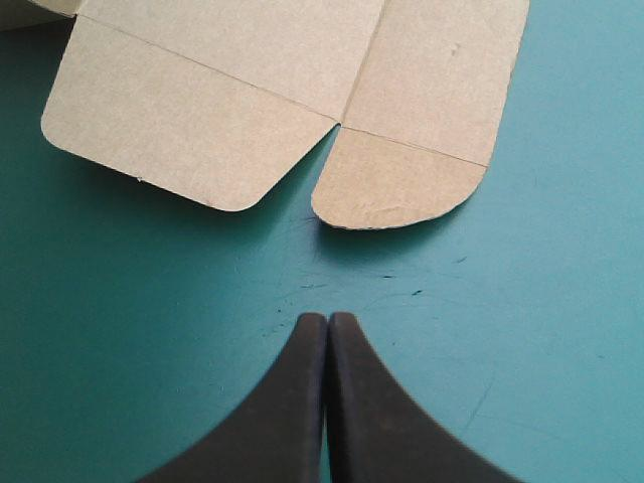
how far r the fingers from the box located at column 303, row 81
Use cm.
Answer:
24.4
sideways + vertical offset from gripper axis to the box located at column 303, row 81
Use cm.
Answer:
left by 1.4, then up by 4.1
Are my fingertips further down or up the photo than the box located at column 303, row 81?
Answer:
down
